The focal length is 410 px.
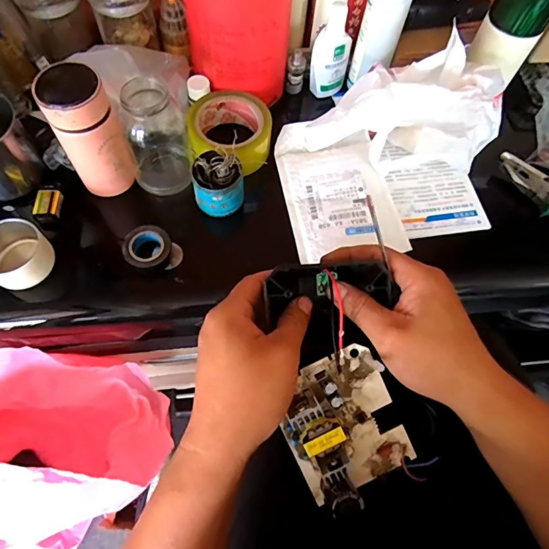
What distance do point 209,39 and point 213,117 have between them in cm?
9.0

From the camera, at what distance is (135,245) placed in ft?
1.494

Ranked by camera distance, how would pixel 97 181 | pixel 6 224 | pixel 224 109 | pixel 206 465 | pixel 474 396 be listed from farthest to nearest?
pixel 224 109
pixel 97 181
pixel 6 224
pixel 474 396
pixel 206 465

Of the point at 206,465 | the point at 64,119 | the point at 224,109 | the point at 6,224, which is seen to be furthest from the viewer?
the point at 224,109

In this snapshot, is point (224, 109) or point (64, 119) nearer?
point (64, 119)

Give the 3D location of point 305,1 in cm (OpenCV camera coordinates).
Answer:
(4.1, -35.7, 53.1)

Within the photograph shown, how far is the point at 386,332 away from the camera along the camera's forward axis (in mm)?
279

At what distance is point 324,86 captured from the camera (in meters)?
0.563

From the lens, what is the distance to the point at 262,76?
1.682 ft

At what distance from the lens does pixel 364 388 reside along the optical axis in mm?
302

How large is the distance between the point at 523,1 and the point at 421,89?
15.7 centimetres

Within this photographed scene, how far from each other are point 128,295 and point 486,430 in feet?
2.949

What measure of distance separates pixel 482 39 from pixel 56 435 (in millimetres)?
926

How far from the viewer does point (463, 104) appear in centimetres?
40.9

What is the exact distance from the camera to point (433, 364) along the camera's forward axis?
0.891 feet

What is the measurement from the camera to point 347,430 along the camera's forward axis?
30.3 centimetres

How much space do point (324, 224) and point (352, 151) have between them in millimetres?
114

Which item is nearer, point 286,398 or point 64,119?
point 286,398

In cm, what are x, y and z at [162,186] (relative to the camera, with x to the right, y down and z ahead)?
(-13.3, -10.5, 48.1)

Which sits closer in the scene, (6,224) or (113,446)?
(6,224)

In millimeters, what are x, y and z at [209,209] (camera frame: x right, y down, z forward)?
(-76, -76, 475)

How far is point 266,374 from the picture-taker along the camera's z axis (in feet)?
0.856

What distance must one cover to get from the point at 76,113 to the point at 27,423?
65.4 centimetres
